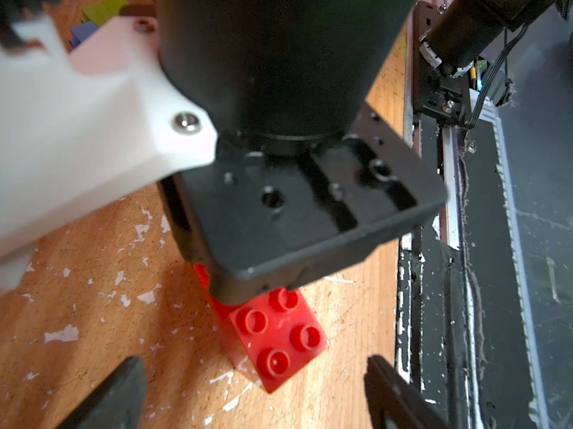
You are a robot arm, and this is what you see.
| farther from lens, pixel <52, 306> or pixel <469, 223> | Pixel <469, 223>. |
| pixel <81, 330> distance from lens | 14 centimeters. |
| pixel <391, 377> vs pixel <557, 280> closest | Pixel <391, 377>. |
| pixel <522, 139> observed depth | 26 centimeters. |
| pixel <453, 86> depth | 28 centimeters. |
| direct distance pixel <81, 330>–pixel <469, 223> | 26 centimeters. |
| real distance pixel <557, 280> to pixel <522, 139> | 11 centimeters. |
